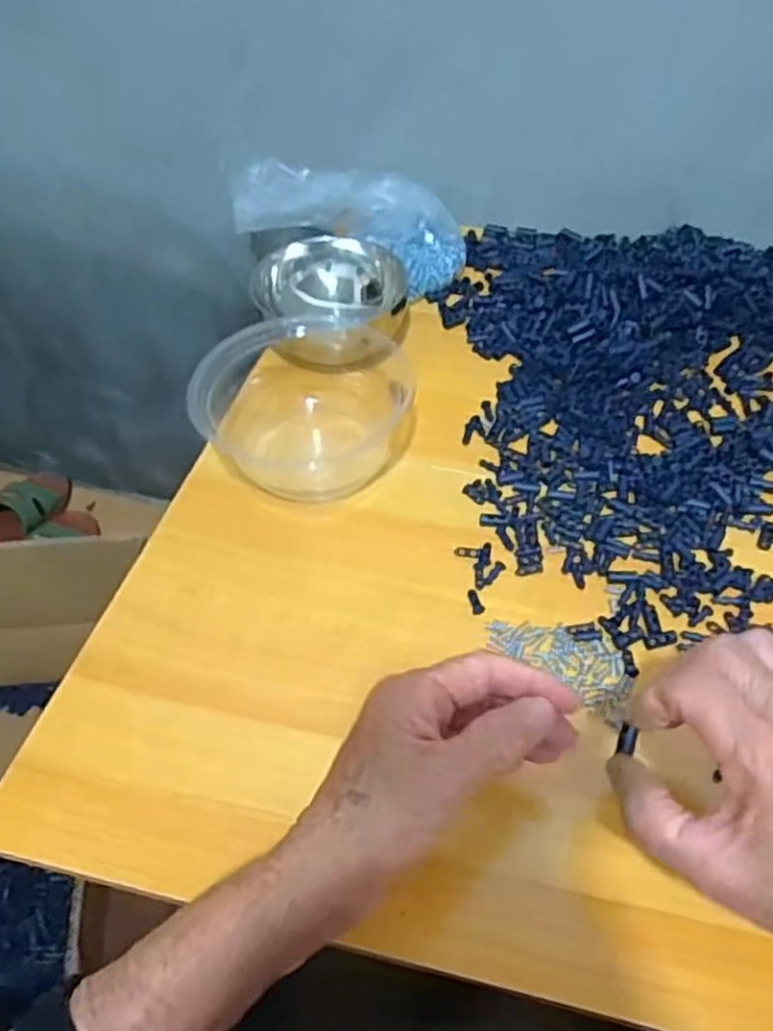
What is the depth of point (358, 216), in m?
0.585
